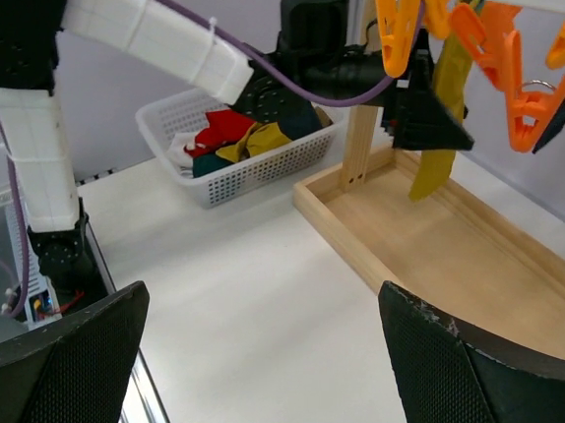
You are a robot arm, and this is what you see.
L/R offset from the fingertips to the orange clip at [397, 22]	right: 10 cm
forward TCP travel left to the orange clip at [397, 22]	23 cm
